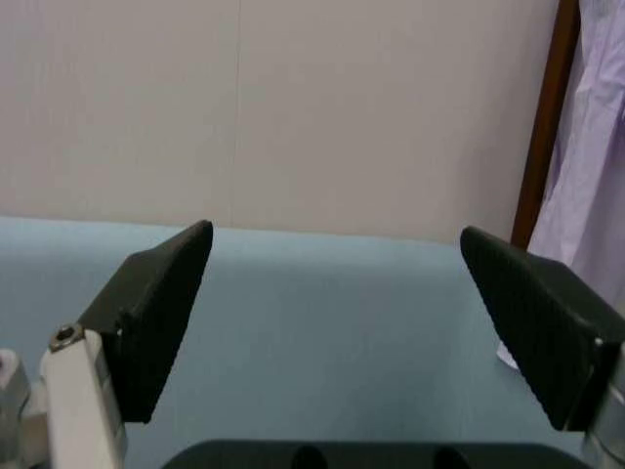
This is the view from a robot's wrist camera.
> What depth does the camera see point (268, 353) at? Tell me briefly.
Close to 68.8 centimetres.
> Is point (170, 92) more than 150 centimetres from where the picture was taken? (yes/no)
No
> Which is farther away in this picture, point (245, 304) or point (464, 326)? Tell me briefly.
Point (464, 326), I'd say.
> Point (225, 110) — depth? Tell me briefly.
Approximately 67.7 centimetres.
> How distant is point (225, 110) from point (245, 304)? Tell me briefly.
Somewhere around 31.1 centimetres.
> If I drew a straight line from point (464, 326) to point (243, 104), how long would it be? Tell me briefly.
Around 65.0 centimetres, point to point.
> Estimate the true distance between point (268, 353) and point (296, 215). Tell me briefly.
About 24.6 centimetres apart.
